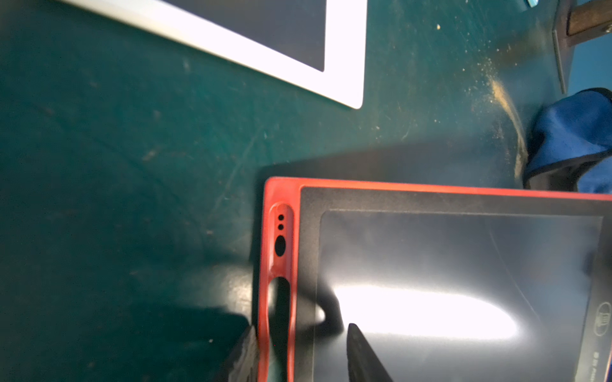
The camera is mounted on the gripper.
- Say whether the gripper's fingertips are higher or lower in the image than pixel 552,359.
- higher
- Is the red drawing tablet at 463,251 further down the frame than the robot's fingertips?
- no
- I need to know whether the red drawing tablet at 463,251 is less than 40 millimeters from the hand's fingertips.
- no
